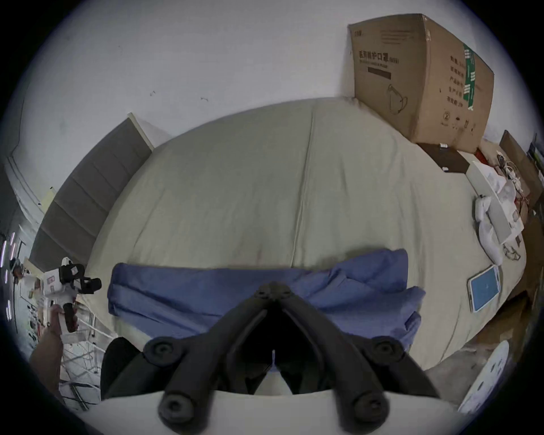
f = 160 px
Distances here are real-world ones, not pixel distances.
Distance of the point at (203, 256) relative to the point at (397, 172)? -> 50.6 centimeters
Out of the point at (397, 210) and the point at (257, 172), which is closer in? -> the point at (397, 210)
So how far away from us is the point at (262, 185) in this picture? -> 38.4 centimeters
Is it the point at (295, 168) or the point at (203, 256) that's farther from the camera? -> the point at (295, 168)
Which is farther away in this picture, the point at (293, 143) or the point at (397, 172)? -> the point at (293, 143)
